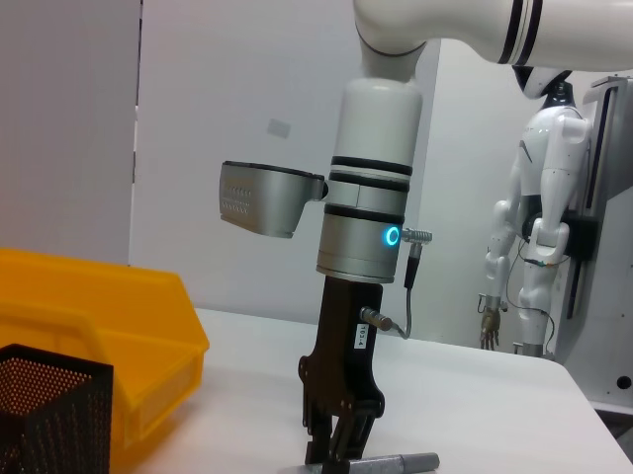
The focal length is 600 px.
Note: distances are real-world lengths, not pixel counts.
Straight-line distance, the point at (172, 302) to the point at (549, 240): 145cm.
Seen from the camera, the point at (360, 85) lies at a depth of 42cm.
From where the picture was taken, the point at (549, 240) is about 173cm away.
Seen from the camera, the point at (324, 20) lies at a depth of 78cm.
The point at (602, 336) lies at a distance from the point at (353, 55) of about 148cm.
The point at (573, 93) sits 193cm from the camera.
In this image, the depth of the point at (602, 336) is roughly 188cm.
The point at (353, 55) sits 79cm from the camera.
